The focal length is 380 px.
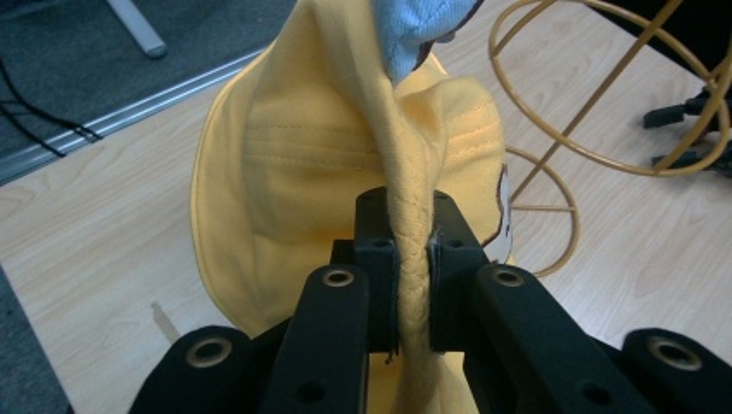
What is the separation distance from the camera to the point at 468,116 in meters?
0.135

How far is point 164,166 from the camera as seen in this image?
1.254ft

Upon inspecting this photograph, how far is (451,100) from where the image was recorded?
0.131m

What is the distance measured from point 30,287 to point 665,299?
1.916ft

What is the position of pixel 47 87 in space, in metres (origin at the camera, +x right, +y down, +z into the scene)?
(-1.005, -0.380, 1.172)

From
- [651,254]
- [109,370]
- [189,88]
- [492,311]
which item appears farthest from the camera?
[189,88]

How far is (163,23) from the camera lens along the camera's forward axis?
1.347 meters

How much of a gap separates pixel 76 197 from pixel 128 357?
0.551 ft

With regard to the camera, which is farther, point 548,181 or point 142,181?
point 548,181

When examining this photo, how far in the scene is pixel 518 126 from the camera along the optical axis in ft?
1.491

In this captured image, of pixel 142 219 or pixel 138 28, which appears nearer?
pixel 142 219

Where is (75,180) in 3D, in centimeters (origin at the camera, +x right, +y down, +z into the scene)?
(-28.6, -2.7, 36.5)

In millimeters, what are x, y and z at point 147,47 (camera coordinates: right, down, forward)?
(-731, -536, 1244)

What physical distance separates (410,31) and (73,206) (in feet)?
1.293

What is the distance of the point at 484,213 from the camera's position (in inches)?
5.55

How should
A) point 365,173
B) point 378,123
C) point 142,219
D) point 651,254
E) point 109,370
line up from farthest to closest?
point 651,254 > point 142,219 > point 109,370 > point 365,173 > point 378,123

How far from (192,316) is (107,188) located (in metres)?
0.160

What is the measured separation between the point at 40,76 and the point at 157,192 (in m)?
1.237

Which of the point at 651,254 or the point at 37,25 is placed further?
the point at 37,25

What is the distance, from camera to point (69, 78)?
47.07 inches

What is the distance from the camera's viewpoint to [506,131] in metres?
0.449

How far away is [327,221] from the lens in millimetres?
146

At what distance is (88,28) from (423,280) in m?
1.690
